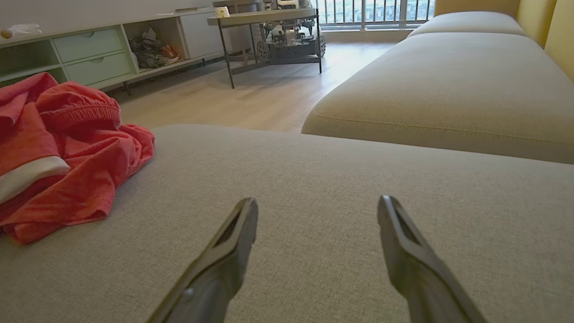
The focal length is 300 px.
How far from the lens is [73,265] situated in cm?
24.7

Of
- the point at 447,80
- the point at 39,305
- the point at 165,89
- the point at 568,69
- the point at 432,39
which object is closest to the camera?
the point at 39,305

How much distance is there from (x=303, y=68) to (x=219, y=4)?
1.060 meters

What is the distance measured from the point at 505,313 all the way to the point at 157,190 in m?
0.321

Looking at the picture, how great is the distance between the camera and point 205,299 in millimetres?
71

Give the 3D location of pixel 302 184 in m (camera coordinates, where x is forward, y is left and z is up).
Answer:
(0.302, -0.016, -0.023)

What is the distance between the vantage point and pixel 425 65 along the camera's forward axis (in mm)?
782

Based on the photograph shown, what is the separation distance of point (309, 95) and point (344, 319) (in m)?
1.855

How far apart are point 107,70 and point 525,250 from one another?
2.432 meters

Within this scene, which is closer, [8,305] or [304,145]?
[8,305]

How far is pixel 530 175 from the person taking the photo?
0.273 meters

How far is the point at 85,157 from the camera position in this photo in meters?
0.327

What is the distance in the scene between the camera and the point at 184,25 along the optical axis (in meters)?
2.529

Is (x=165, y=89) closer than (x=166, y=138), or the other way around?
(x=166, y=138)

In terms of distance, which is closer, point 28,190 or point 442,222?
point 442,222

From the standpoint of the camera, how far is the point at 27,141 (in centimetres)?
30.3

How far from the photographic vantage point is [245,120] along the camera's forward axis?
165.7 centimetres

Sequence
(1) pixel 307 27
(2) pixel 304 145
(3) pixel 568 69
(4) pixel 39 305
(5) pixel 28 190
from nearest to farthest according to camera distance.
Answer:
(4) pixel 39 305, (5) pixel 28 190, (2) pixel 304 145, (3) pixel 568 69, (1) pixel 307 27

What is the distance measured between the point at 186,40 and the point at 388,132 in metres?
2.431

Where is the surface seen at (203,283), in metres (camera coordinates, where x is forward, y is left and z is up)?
(0.073, 0.020, -0.030)

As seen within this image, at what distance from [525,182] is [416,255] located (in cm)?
26.6

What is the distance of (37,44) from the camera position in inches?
73.30

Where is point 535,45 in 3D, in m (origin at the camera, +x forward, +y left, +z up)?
(1.001, -0.886, 0.416)
